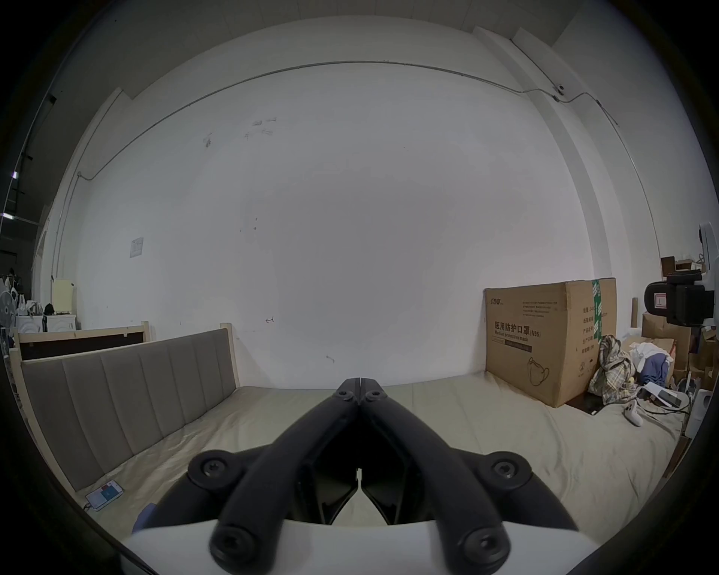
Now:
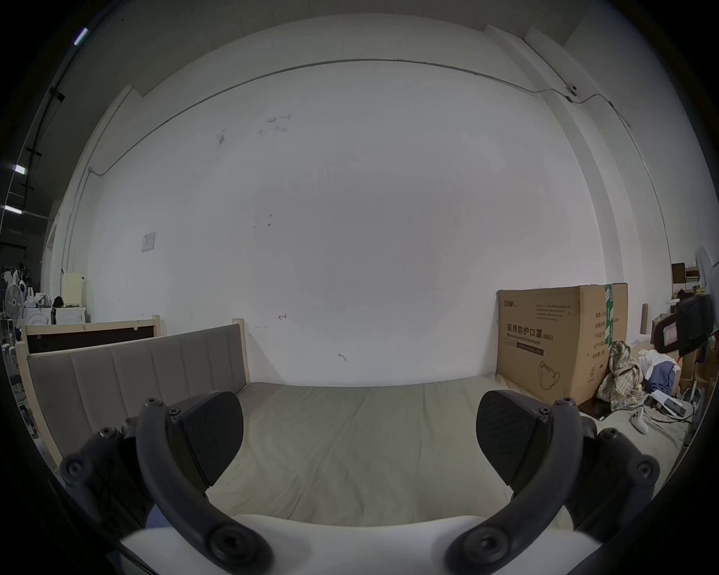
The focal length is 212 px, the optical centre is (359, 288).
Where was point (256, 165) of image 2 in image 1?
[242, 168]
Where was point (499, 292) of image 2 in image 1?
[485, 290]
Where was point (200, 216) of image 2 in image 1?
[186, 221]
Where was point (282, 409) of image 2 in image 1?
[271, 413]
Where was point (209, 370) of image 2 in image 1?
[198, 375]
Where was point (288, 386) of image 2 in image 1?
[277, 389]
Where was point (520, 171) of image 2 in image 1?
[506, 170]
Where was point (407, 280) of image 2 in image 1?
[392, 280]
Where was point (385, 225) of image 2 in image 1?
[370, 226]
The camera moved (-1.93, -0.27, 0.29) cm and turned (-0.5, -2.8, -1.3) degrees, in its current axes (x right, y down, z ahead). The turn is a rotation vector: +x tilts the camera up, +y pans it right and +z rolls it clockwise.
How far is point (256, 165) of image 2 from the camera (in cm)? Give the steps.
Match in image 1: (242, 168)
Lens distortion: too large to triangulate
Estimated depth ≈ 119.4 cm
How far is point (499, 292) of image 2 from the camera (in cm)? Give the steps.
Match in image 1: (485, 290)
Lens distortion: too large to triangulate
Estimated depth ≈ 108.5 cm
